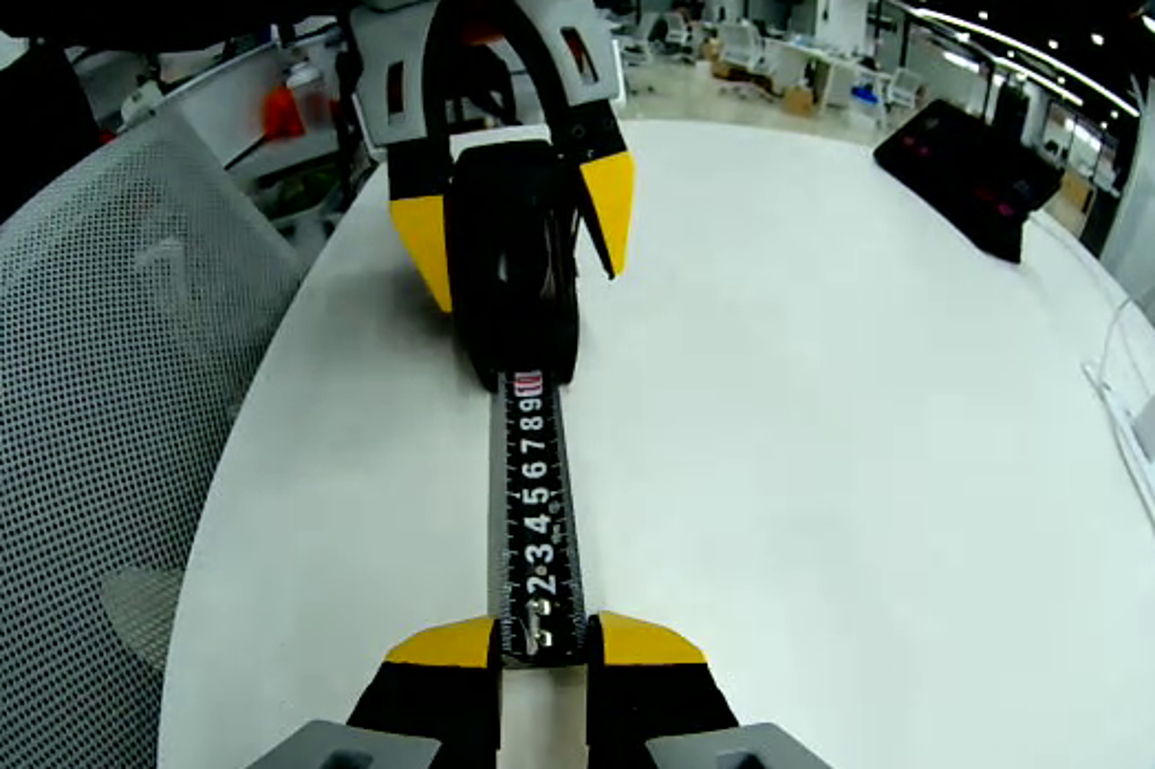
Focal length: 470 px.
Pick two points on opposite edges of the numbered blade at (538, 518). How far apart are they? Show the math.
Actual size ≈ 2.1 cm
Opposite edges: (503, 522), (571, 515)
Size in the image = √((571 - 503)² + (522 - 515)²) = 68 px
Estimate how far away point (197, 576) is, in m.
0.13
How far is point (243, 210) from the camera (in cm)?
25.9
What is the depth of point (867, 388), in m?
0.18
